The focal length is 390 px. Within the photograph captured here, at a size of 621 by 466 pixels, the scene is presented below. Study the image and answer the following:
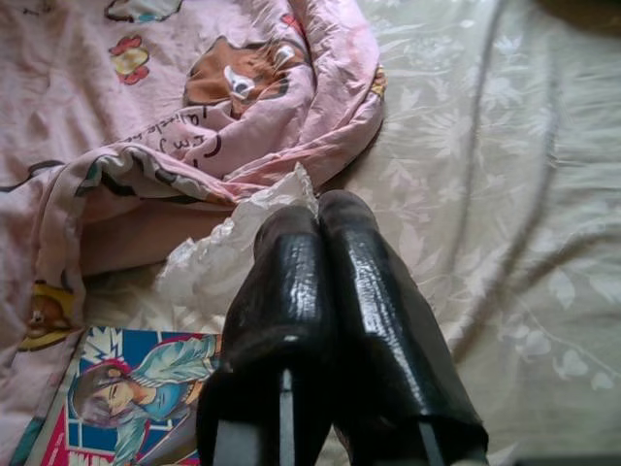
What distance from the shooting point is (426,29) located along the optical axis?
1.919 feet

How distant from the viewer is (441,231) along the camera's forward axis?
386 mm

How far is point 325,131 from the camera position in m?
0.430

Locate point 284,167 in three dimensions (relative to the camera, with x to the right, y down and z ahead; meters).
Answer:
(-0.022, -0.063, 0.393)

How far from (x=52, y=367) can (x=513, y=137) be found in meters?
0.522

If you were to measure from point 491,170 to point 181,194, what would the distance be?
327 mm

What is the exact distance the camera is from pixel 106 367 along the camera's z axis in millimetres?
330

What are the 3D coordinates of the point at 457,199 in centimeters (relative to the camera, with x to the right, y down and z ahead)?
(15.9, -3.2, 40.6)

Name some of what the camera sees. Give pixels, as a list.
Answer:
- crinkled clear plastic wrapper (229, 244)

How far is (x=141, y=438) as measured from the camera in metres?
0.297

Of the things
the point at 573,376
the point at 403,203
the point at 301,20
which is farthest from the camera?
the point at 301,20

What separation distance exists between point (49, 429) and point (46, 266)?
0.132 m

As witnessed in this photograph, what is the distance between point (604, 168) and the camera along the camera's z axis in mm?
411

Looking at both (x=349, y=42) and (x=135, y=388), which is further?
(x=349, y=42)

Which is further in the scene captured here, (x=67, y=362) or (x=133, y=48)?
(x=133, y=48)

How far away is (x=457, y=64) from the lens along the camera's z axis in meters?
0.531

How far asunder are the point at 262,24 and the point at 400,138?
0.304m

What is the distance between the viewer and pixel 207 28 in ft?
2.020
